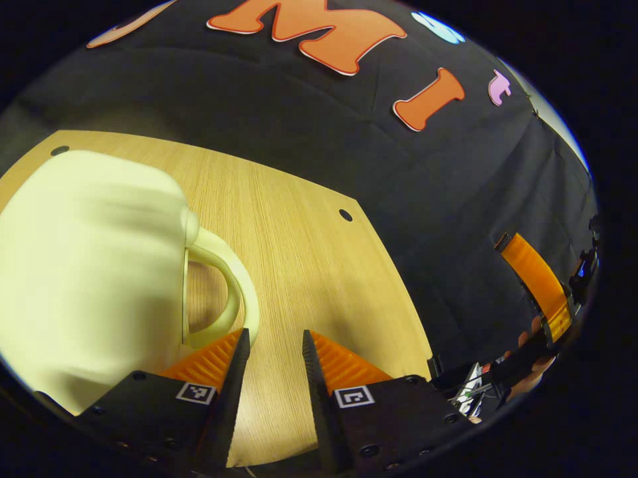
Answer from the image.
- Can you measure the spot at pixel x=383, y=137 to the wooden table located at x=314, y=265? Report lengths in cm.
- 49.7 cm.
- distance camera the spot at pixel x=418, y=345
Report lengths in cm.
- 52.0 cm.
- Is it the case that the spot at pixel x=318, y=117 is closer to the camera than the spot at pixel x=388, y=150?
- Yes.
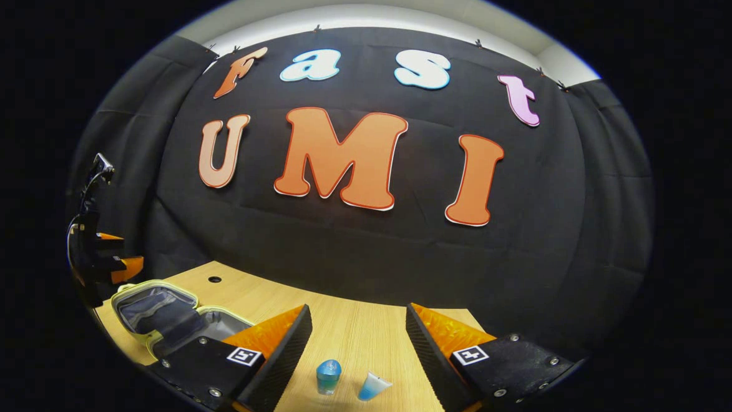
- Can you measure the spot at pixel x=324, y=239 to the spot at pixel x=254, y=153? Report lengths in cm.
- 40.1 cm.
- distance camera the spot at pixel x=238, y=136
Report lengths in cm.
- 57.6 cm.
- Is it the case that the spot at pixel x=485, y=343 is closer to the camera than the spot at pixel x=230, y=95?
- Yes.
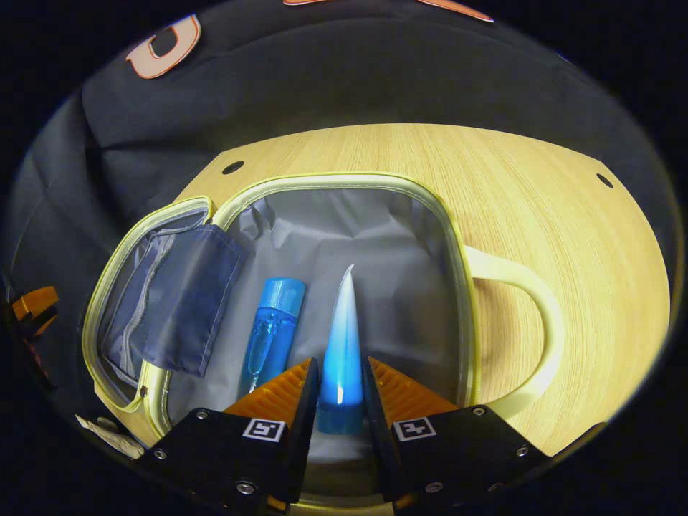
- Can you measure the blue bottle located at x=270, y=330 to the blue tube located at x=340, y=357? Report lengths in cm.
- 6.4 cm.
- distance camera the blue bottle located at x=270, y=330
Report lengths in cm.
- 16.5 cm.
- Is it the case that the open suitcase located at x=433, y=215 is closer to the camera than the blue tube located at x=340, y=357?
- No.
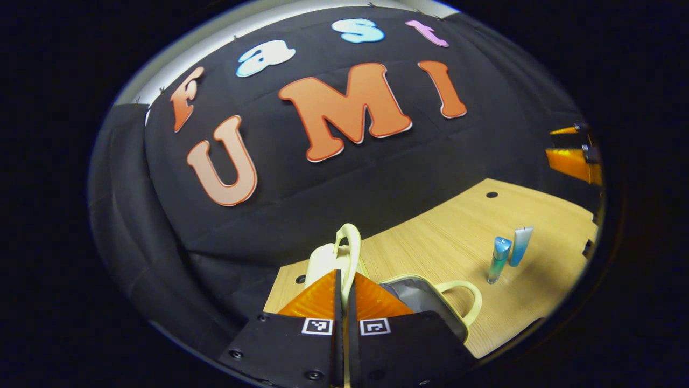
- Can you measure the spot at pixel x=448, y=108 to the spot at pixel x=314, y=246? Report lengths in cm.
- 61.1 cm.
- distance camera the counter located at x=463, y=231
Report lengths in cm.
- 33.7 cm.
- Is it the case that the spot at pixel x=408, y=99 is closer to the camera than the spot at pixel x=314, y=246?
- Yes.
